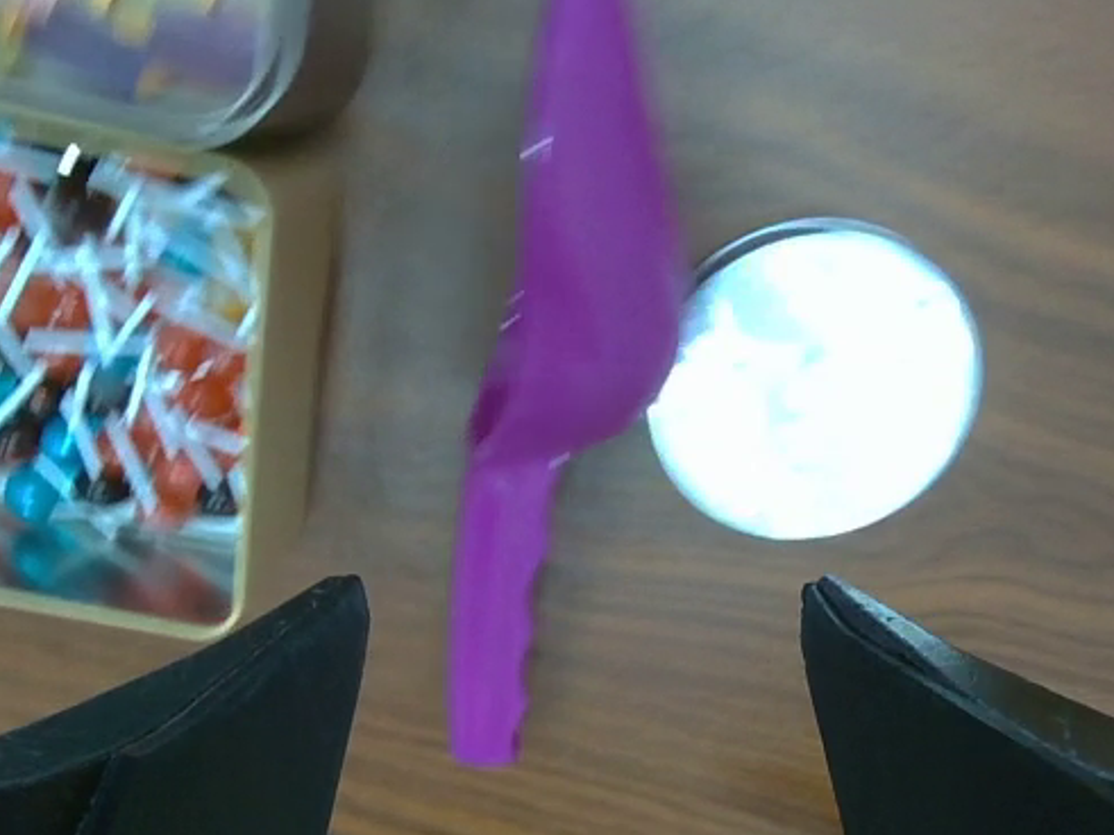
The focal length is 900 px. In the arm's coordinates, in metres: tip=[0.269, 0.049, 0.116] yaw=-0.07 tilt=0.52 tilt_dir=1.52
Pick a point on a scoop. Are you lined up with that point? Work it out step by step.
Scoop: at (593, 325)
Going straight down, the gripper lands at: (585, 462)
Gap right in the picture: about 0.003 m
Gap up in the picture: about 0.035 m
Picture right, in the arm's axes = (cos(yaw), sin(yaw)) = (cos(-0.07), sin(-0.07)) = (0.998, -0.070)
Picture up, in the arm's axes = (-sin(yaw), cos(yaw)) = (0.070, 0.998)
Move = gap right * picture right + gap up * picture up = 0.003 * (0.998, -0.070) + 0.035 * (0.070, 0.998) = (0.005, 0.035) m
Target = tip + move = (0.269, 0.049) + (0.005, 0.035) = (0.274, 0.084) m
Distance to move = sqrt(0.005^2 + 0.035^2) = 0.035 m
Lined up (within 0.02 m)? 0.035 >= 0.02, so no
